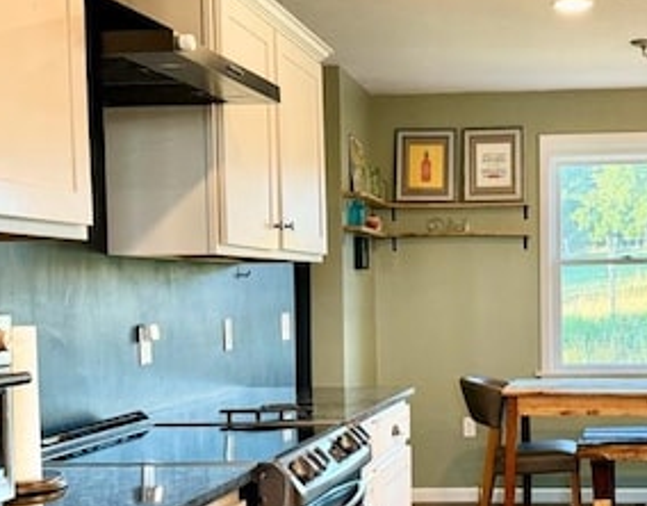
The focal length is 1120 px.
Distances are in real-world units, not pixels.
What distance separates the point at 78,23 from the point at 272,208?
133 centimetres

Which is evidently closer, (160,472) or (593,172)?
(160,472)

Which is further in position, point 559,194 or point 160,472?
point 559,194

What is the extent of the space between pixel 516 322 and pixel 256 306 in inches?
96.7

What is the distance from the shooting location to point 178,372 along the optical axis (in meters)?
3.66

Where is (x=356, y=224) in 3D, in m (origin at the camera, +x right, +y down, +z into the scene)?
(0.18, -0.15, 6.03)

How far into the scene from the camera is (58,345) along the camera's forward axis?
9.46 feet

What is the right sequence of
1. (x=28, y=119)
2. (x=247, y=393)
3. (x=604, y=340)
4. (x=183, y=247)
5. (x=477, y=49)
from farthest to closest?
(x=604, y=340) → (x=477, y=49) → (x=247, y=393) → (x=183, y=247) → (x=28, y=119)

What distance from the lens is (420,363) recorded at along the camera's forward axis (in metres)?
6.66

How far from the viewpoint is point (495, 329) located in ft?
21.6

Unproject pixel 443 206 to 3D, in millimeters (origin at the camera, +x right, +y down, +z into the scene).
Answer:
(707, -273, 6632)

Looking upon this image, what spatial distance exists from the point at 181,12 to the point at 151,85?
0.28 m

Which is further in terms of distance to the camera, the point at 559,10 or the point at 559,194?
the point at 559,194

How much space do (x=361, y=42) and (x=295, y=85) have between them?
1.55 m

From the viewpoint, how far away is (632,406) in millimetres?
5063

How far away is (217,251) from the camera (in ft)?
10.5

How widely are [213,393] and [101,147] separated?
1061 millimetres

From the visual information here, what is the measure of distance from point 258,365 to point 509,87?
2.73 meters

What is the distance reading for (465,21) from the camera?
491cm

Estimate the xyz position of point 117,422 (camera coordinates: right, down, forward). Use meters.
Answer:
(-0.56, 0.46, 3.10)

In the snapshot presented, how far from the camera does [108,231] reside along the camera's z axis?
321 centimetres

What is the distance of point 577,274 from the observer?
652 cm

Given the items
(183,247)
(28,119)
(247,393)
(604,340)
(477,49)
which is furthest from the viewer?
(604,340)
